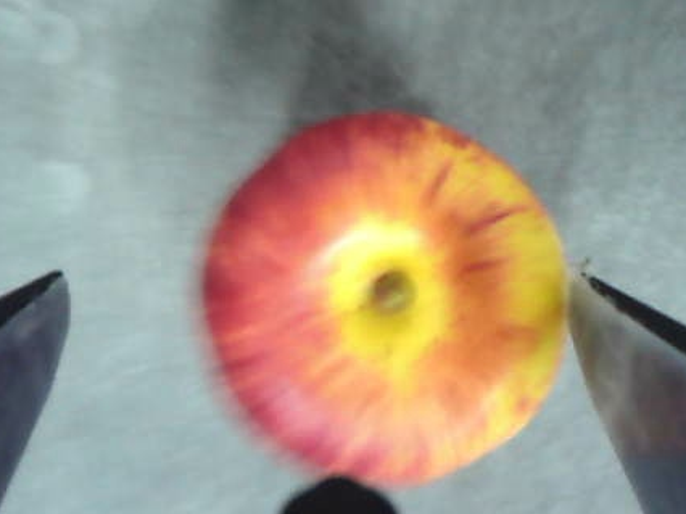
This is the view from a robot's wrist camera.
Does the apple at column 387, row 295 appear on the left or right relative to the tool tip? right
